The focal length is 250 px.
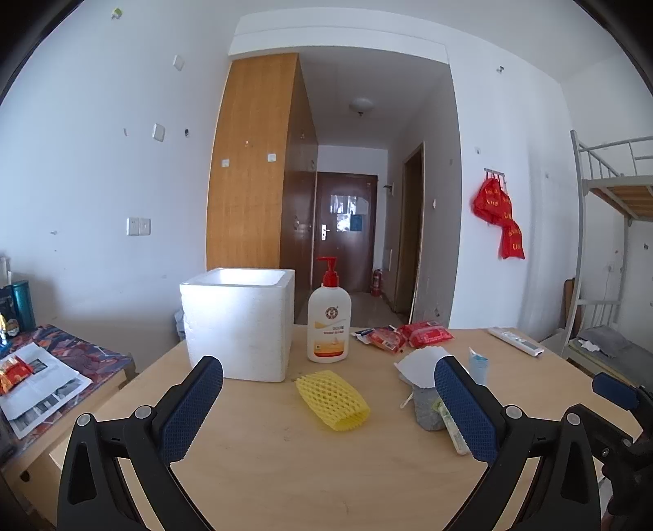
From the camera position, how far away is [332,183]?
12.951ft

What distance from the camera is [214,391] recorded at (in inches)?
3.70

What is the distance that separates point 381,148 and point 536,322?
353.7cm

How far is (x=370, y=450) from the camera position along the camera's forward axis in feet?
0.80

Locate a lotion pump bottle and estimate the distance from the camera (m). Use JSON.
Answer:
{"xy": [329, 327], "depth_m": 0.442}

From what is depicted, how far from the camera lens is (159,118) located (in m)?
0.89

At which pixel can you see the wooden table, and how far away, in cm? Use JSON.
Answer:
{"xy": [261, 458], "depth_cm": 22.4}

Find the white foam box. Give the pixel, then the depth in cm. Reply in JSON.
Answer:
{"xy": [239, 323], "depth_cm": 35.6}

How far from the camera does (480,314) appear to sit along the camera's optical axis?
1.66 meters

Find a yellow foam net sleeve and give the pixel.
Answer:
[333, 400]

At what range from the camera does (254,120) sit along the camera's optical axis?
1522 millimetres

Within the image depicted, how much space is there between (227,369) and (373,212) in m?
4.00

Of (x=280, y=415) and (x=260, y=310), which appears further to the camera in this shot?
(x=260, y=310)

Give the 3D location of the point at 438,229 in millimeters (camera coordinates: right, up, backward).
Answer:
(926, 461, -1940)

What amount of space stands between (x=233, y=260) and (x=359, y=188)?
114.25 inches

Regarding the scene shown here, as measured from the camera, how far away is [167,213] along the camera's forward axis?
1.19 m

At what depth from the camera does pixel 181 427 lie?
0.212 feet

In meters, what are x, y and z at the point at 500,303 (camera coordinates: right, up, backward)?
(1.357, -0.147, -1.634)

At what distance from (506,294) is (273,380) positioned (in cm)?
194.3

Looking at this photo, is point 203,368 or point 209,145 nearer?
point 203,368

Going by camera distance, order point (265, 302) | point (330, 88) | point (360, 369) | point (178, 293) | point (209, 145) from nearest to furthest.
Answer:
point (265, 302), point (360, 369), point (178, 293), point (209, 145), point (330, 88)
